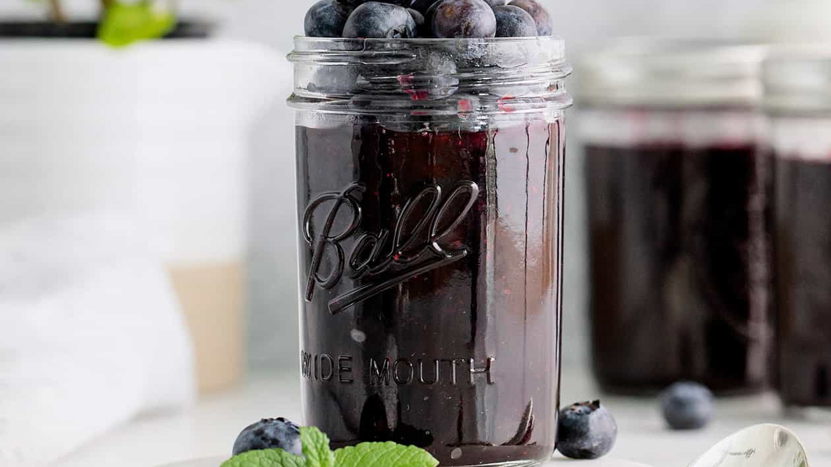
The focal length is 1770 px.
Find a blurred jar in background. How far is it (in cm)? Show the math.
Pixel: (676, 214)
Edge pixels: (671, 43), (684, 377)
Size in pixels = √((684 − 671)² + (377 − 43)²) = 334 px
Actual size ≈ 13.2 cm
Depth = focal length × actual size ÷ size in pixels = 1770 × 13.2 ÷ 334 = 70.0 cm
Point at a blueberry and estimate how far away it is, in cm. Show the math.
Pixel: (380, 22)
Edge pixels: (346, 22), (415, 24)
Size in pixels = √((415 − 346)² + (24 − 22)²) = 69 px
Actual size ≈ 1.8 cm
Depth = focal length × actual size ÷ size in pixels = 1770 × 1.8 ÷ 69 = 46.2 cm
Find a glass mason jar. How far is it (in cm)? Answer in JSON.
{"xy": [433, 244], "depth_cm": 46.6}
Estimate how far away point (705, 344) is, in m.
0.70
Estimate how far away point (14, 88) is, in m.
0.68
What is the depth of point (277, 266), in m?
0.81
